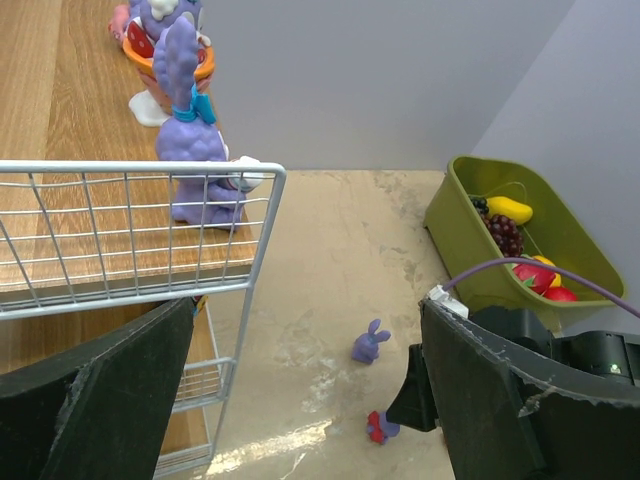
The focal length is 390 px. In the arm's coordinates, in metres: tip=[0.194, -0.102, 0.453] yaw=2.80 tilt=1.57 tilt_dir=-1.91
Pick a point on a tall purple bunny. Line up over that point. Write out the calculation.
Tall purple bunny: pixel (190, 137)
Where the gripper would land: below the picture
Gap right in the picture ≈ -0.057 m
Gap up in the picture ≈ 0.059 m
Picture right, in the arm's axes = (cos(yaw), sin(yaw)) = (cos(2.80), sin(2.80)) = (-0.942, 0.335)
Picture up, in the arm's axes = (-sin(yaw), cos(yaw)) = (-0.335, -0.942)
Move = gap right × picture right + gap up × picture up = -0.057 × (-0.942, 0.335) + 0.059 × (-0.335, -0.942) = (0.034, -0.075) m
New position = tip + move = (0.194, -0.102) + (0.034, -0.075) = (0.228, -0.177) m
Length of the move = √(0.034² + (-0.075)²) = 0.082 m
Lined up to begin with (within 0.02 m)? 0.082 ≥ 0.02, so no
